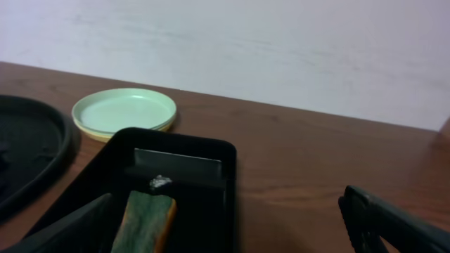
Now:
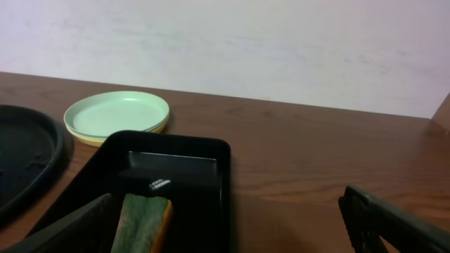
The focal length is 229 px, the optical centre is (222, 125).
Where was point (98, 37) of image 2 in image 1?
[109, 34]
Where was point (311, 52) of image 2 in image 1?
[319, 58]
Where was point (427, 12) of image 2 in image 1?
[439, 23]
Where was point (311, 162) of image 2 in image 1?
[315, 169]
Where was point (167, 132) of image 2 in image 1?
[173, 131]
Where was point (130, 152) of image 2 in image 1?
[136, 149]
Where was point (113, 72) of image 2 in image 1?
[122, 68]
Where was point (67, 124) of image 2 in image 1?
[75, 118]
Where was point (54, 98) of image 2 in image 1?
[63, 92]
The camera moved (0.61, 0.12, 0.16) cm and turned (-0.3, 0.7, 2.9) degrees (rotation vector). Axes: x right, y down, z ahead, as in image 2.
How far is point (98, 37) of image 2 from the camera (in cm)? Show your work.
Same point in image 1: (109, 34)
Lens distortion: small
Corrected for the turn = (109, 34) rotated by (0.3, -0.7, -2.9) degrees = (101, 38)
Shift in x = 101 - 98 = 3 px, too small to triangulate
Depth by eye ≈ 56.9 cm
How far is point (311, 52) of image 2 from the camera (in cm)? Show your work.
Same point in image 1: (319, 58)
Lens distortion: small
Corrected for the turn = (319, 58) rotated by (0.3, -0.7, -2.9) degrees = (312, 52)
Shift in x = 312 - 311 = 1 px, too small to triangulate
Depth by eye ≈ 55.9 cm
